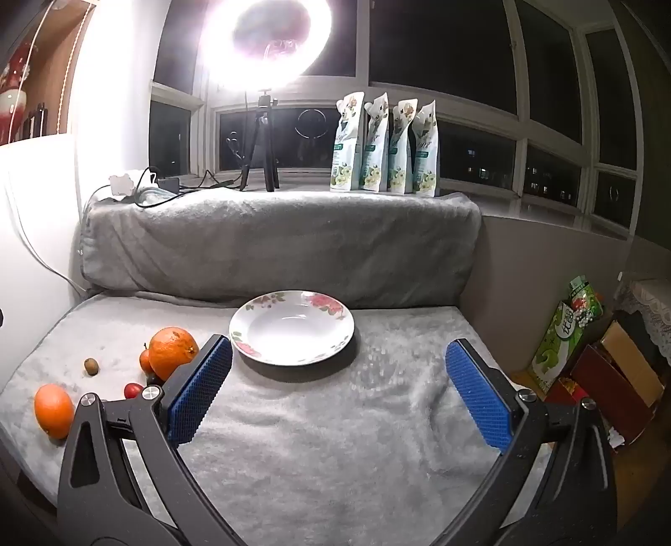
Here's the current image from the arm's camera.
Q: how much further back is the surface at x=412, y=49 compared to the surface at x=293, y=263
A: approx. 0.451 m
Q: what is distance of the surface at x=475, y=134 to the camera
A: approx. 1.038 m
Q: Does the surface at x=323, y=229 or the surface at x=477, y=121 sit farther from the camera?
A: the surface at x=477, y=121
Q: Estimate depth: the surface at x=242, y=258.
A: approx. 0.399 m
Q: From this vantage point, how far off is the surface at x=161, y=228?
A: approx. 0.373 m
